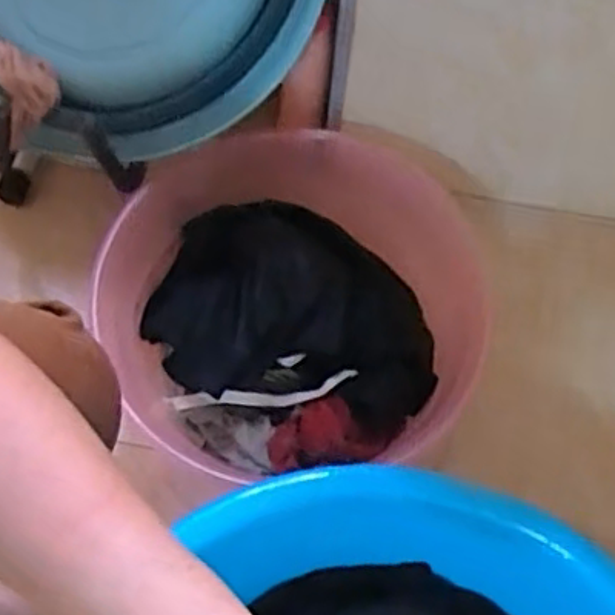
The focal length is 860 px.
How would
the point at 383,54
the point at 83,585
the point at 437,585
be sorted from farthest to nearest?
the point at 383,54 > the point at 437,585 > the point at 83,585

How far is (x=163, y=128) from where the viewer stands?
753mm

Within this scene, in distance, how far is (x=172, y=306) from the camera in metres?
0.805

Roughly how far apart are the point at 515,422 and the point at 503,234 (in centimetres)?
21.1

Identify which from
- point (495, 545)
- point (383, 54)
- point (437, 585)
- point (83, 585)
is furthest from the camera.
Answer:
point (383, 54)

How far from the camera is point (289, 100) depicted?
0.883 m

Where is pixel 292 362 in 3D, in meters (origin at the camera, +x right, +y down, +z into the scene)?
(-0.014, 0.048, 0.760)

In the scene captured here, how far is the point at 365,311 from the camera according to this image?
30.78 inches

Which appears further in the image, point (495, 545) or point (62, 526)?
point (495, 545)

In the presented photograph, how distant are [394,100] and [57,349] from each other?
1.717ft

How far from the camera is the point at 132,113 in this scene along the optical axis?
750 millimetres

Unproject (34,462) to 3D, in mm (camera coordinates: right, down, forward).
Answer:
(-101, 57, 313)

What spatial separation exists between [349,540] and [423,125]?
1.324ft

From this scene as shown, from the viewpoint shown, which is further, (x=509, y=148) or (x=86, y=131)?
(x=509, y=148)

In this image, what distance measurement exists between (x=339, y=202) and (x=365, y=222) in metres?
0.031

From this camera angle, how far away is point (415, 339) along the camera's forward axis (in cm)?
78.8

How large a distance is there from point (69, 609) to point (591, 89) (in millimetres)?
646

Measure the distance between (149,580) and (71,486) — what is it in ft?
0.148

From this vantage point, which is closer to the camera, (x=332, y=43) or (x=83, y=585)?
(x=83, y=585)

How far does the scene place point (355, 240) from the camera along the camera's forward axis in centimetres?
83.1

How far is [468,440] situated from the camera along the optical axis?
828 mm

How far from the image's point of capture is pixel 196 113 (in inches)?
29.69

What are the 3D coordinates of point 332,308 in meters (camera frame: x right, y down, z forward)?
(0.021, 0.001, 0.764)
